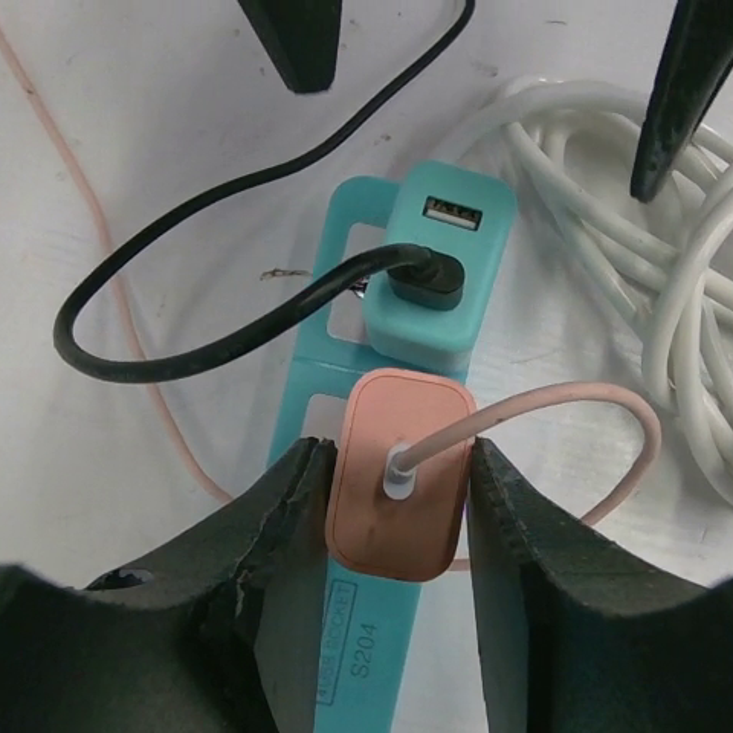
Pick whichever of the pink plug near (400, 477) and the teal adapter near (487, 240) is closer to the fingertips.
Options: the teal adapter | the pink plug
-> the pink plug
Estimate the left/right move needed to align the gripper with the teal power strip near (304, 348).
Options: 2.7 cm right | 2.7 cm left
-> 2.7 cm left
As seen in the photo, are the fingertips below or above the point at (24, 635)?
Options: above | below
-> above
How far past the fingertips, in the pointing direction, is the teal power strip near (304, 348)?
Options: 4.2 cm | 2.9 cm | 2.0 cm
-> 4.2 cm
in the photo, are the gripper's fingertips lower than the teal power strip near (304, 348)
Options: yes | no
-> yes
